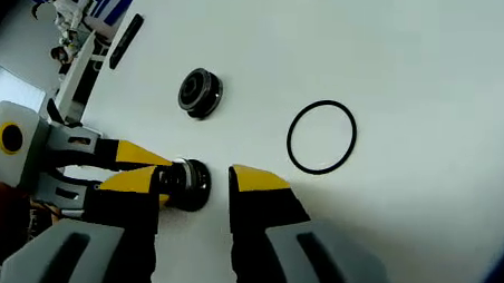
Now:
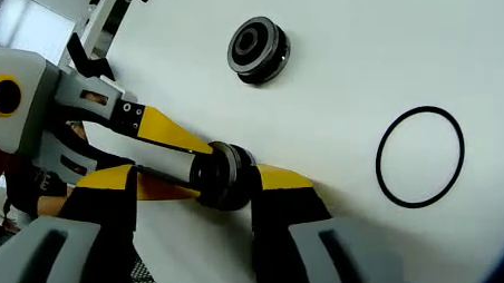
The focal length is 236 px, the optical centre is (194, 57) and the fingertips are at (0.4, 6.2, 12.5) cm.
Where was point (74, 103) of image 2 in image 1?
[63, 146]
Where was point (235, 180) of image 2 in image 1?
[190, 185]
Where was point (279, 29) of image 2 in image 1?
[212, 75]
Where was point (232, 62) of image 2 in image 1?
[181, 104]
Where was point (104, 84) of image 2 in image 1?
[86, 130]
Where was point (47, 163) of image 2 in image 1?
[43, 196]
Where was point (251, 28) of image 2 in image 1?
[192, 77]
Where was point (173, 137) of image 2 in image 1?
[143, 158]
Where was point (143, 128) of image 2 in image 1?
[119, 154]
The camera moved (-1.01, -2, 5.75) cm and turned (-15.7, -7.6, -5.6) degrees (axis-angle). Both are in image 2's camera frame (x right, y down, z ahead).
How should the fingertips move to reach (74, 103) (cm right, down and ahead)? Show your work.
Match in image 1: (63, 146)
Lens distortion: too large to triangulate
Depth ≈ 14.9 cm
Right of the camera ≈ -8.4 cm
Down from the camera ≈ 3.2 cm
Offset = (right, down, depth) − fingertips = (-8.4, 3.2, 14.9) − (0.4, 6.2, 12.5) = (-8.8, -3.0, 2.4) cm
Would closing now pinch that exact spot? no
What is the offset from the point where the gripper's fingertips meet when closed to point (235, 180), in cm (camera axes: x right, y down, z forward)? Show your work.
Match in image 1: (190, 185)
Lens distortion: noticeable, but triangulation still works here
Corrected for the turn = (190, 185) rotated by (15.7, 7.6, 5.6) degrees = (212, 111)
Shift in y = 111 − 180 = -69 px
Pixels from centre = 111 − 57 = 54 px
Depth = (focal length × move down − pixels from centre × move ahead) / shift = (236 × (-2) − 54 × 5.75) / (-69) = (-472 − 310.5) / (-69) = -782.5 / (-69) = 11.3 cm
Right of the camera ≈ 2.2 cm
Down from the camera ≈ 6.6 cm
Offset = (right, down, depth) − fingertips = (2.2, 6.6, 11.3) − (0.4, 6.2, 12.5) = (1.8, 0.4, -1.2) cm
Would closing now pinch that exact spot? yes
